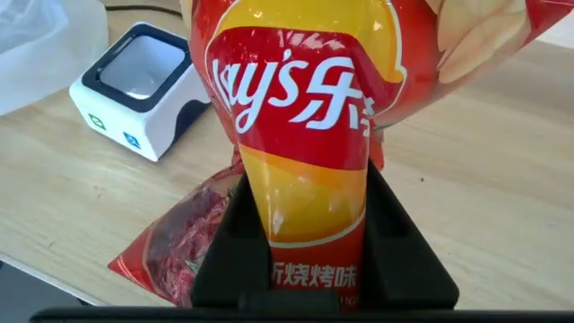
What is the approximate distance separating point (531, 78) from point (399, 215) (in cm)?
46.3

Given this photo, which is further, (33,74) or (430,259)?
(33,74)

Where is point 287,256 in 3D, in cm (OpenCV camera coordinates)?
(0.1, 2.4, 7.2)

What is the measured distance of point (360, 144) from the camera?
0.230 feet

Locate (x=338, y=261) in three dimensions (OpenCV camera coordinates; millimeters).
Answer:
(14, 25, 73)

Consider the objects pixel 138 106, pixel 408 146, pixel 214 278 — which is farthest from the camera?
pixel 408 146

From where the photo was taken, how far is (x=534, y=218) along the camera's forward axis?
0.28 meters

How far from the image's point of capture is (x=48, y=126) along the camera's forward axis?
0.30m

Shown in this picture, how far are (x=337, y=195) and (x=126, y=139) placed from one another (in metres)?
0.25

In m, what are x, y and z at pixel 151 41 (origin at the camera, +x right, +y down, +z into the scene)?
(-0.129, -0.115, 0.279)

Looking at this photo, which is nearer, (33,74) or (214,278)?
(214,278)

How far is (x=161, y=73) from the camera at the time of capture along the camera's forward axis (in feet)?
0.86

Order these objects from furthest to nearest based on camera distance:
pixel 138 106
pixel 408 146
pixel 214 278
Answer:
1. pixel 408 146
2. pixel 138 106
3. pixel 214 278

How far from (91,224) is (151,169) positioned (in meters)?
0.07

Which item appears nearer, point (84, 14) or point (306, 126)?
point (306, 126)

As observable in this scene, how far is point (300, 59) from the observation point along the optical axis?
0.07 metres

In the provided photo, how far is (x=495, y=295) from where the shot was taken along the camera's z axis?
0.24 metres

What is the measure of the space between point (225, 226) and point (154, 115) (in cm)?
19.6

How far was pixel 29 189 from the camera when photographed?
10.26 inches

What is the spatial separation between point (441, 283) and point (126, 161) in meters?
0.29

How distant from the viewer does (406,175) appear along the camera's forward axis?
0.30m

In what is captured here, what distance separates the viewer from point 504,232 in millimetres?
273

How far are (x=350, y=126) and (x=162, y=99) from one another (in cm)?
21.9
